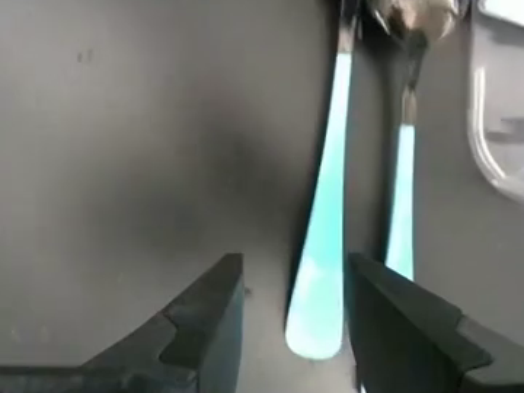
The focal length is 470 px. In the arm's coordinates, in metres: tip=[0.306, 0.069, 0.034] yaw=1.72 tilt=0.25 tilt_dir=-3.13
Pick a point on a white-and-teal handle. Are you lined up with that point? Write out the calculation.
White-and-teal handle: at (318, 302)
Where the gripper would land: (278, 240)
Error right in the picture ≈ 0.012 m
Error up in the picture ≈ -0.019 m
Picture right, in the arm's axes = (cos(yaw), sin(yaw)) = (cos(1.72), sin(1.72)) = (-0.149, 0.989)
Picture up, in the arm's axes = (-sin(yaw), cos(yaw)) = (-0.989, -0.149)
Move = error right × picture right + error up × picture up = 0.012 × (-0.149, 0.989) + (-0.019) × (-0.989, -0.149) = (0.017, 0.015) m
Target = tip + move = (0.306, 0.069) + (0.017, 0.015) = (0.323, 0.084) m
Length of the move = √(0.017² + 0.015²) = 0.023 m
Lined up (within 0.02 m)? 0.023 ≥ 0.02, so no
